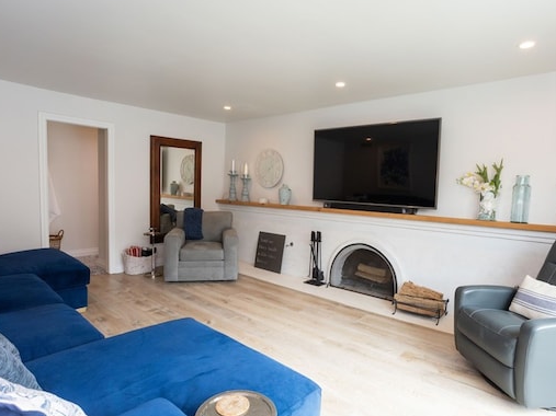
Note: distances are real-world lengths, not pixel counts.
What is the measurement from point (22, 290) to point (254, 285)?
2.38 meters

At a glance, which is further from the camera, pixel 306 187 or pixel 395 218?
pixel 306 187

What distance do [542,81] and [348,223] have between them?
7.63 feet

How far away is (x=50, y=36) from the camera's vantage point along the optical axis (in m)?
2.61

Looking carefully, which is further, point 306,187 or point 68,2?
point 306,187

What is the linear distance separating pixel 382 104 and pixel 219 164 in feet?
9.98

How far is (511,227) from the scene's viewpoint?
2807 mm

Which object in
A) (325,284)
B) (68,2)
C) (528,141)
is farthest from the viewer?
(325,284)

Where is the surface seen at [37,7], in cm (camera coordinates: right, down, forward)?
(-144, -121, 218)

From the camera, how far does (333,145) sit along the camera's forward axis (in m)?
4.27

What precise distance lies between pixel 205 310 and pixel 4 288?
157 centimetres

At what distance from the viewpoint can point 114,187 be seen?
15.7 feet

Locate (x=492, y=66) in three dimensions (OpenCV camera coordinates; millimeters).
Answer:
(1776, -1171, 2722)

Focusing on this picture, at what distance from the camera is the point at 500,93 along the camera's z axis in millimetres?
3055

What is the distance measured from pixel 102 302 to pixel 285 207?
2.42 metres

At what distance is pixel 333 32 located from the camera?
7.49 feet

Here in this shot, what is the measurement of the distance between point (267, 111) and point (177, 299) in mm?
2719

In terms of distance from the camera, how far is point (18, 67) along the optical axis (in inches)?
133

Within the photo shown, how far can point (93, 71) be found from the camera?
3376 millimetres

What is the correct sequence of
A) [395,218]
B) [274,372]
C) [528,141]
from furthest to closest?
1. [395,218]
2. [528,141]
3. [274,372]

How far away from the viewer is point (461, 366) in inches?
93.4

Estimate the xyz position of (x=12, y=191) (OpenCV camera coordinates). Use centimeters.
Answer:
(-294, -19, 403)

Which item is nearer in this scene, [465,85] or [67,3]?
[67,3]
